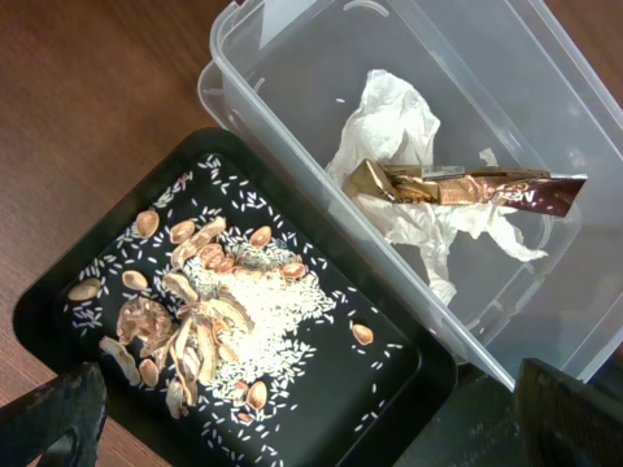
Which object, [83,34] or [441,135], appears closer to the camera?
[83,34]

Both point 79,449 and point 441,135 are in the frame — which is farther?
point 441,135

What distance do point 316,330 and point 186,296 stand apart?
0.104 meters

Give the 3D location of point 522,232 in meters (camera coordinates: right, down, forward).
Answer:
(0.192, -0.001, 0.381)

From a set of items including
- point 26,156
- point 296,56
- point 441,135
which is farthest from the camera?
point 441,135

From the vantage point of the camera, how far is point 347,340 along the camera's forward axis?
1.131ft

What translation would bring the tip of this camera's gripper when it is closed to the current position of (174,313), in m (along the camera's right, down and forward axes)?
(-0.100, 0.024, 0.213)

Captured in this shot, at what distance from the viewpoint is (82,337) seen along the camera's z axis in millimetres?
298

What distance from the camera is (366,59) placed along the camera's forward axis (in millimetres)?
347

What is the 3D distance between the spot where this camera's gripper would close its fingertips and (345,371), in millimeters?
263

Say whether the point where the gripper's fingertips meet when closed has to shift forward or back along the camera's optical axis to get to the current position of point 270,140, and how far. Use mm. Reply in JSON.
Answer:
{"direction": "forward", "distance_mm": 168}

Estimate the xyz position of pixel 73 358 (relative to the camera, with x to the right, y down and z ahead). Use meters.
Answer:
(-0.165, 0.087, 0.290)

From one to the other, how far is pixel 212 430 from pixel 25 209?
0.210m

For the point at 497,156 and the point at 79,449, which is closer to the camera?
the point at 79,449

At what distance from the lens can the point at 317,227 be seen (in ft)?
1.083

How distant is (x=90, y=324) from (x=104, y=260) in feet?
0.155

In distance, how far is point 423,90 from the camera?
35.9 centimetres

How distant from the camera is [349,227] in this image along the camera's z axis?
0.292m

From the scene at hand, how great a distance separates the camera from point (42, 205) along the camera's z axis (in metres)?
0.296

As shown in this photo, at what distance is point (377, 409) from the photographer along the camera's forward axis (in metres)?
0.351

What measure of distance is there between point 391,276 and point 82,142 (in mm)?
241

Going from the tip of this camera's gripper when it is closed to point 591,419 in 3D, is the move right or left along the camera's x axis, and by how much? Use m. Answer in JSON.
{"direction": "right", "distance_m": 0.048}

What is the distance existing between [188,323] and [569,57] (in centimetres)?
31.9

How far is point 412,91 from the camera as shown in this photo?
0.335 meters

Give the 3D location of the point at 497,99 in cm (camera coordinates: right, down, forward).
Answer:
(15.9, -11.5, 35.7)

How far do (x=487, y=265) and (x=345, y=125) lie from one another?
0.177m

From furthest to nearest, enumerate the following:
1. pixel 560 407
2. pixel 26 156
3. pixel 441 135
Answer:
pixel 441 135 → pixel 26 156 → pixel 560 407
